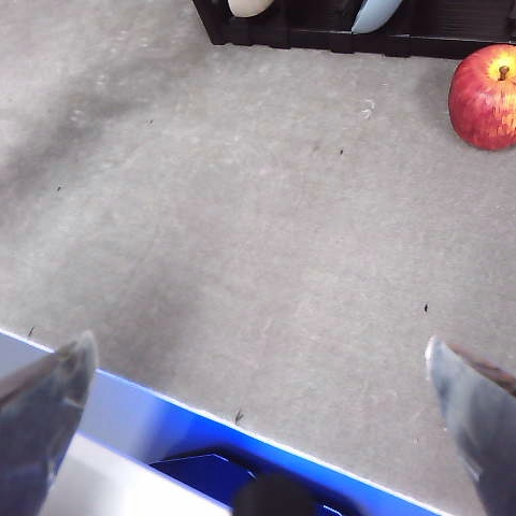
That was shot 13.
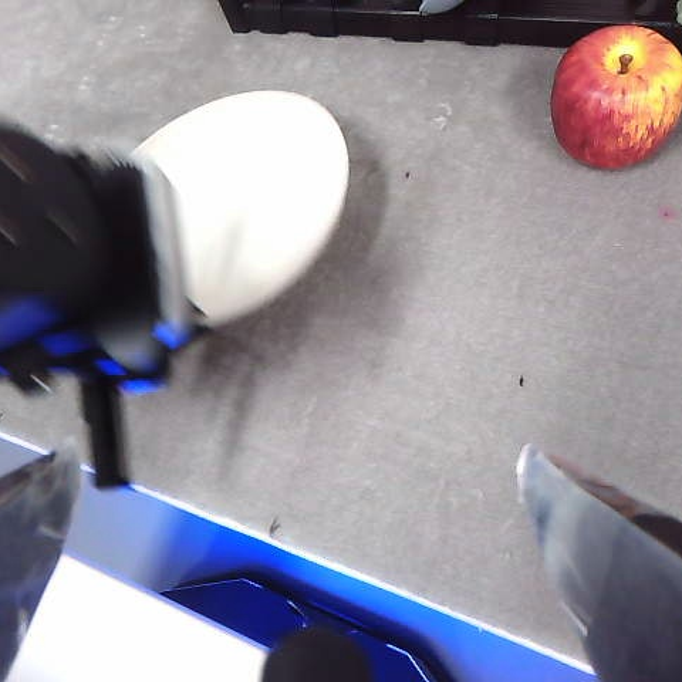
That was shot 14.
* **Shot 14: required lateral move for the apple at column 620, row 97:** right
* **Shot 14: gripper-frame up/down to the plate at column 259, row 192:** 0.004 m up
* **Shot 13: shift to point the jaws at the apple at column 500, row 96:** 0.169 m to the right; 0.053 m up
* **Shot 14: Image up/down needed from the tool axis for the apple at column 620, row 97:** up
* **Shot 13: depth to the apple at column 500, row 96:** 0.349 m
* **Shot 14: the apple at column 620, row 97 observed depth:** 0.343 m
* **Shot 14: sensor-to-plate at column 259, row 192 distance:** 0.462 m
